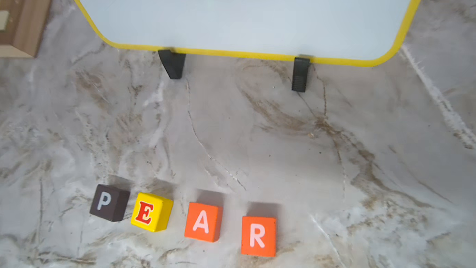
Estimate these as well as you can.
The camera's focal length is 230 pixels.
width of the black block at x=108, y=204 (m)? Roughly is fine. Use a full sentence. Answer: Side to side, the width of the black block at x=108, y=204 is about 0.03 m.
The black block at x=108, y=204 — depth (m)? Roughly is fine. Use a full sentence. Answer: From the look of it, the black block at x=108, y=204 is 0.24 m from the camera.
